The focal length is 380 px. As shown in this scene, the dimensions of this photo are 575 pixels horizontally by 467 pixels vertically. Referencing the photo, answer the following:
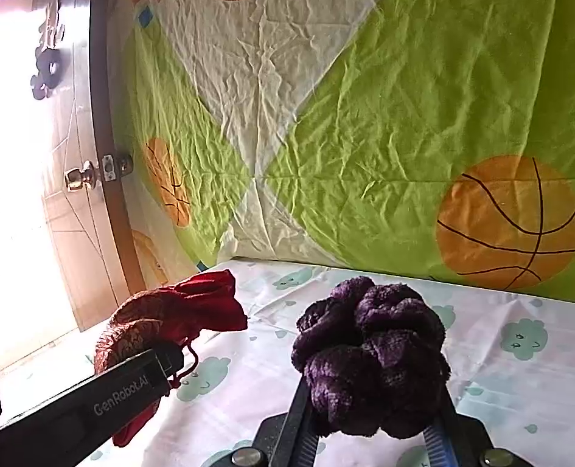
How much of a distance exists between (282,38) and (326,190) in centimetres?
19.6

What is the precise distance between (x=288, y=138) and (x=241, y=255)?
0.236 meters

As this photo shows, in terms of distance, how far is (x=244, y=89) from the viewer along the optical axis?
0.471 meters

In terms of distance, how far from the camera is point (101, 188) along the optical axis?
733 millimetres

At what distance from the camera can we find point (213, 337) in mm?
377

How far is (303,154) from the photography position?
43.6cm

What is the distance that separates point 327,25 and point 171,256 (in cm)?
60.1

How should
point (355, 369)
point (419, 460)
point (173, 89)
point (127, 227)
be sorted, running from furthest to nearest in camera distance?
point (127, 227)
point (173, 89)
point (419, 460)
point (355, 369)

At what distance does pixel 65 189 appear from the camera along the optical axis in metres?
0.930

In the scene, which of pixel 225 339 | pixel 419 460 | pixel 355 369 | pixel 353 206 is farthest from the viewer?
pixel 353 206

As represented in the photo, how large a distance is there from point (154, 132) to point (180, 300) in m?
0.527

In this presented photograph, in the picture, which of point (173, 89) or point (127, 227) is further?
point (127, 227)

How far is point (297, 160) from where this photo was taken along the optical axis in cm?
44.7

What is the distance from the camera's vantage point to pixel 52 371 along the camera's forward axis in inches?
14.06

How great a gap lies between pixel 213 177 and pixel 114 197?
32.3 centimetres

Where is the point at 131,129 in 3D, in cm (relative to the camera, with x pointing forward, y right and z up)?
(69.8, -32.3, 21.6)

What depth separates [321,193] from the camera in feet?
1.440

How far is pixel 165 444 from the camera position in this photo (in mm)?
228

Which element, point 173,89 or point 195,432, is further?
point 173,89

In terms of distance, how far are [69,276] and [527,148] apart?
1364 mm

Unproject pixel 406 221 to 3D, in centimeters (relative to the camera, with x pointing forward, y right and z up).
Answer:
(37.6, 12.3, 1.4)

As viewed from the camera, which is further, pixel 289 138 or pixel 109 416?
pixel 289 138

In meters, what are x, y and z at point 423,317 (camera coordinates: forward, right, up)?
(0.102, 0.039, -0.024)
